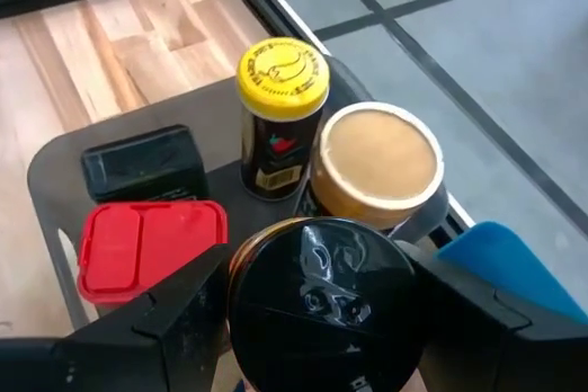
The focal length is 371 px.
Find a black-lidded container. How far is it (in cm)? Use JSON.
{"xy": [143, 163], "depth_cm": 18.6}
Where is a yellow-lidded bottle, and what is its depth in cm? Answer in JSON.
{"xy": [282, 104], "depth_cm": 18.3}
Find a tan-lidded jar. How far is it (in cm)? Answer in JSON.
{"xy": [377, 163], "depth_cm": 16.6}
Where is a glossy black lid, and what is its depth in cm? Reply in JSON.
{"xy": [323, 295], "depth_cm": 8.4}
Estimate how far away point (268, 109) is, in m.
0.186
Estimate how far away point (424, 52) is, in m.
1.613
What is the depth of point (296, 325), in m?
0.082
